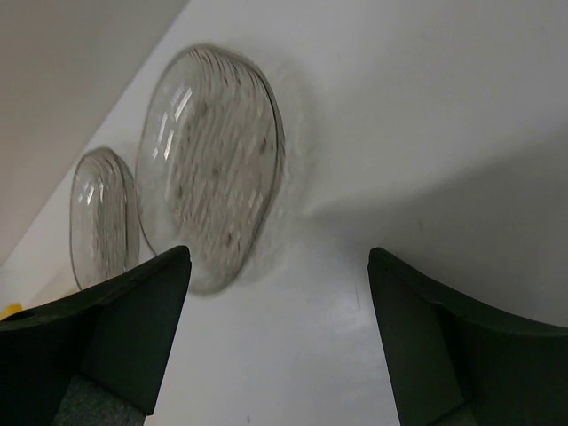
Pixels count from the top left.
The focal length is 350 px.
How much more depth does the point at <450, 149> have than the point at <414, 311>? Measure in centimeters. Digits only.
3.6
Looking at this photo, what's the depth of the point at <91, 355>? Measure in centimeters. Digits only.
7.7
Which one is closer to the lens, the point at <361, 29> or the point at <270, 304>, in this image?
point at <361, 29>
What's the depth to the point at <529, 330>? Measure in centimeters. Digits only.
6.2
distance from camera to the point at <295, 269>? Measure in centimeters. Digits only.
18.0
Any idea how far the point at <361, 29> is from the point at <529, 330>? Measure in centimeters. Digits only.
13.9
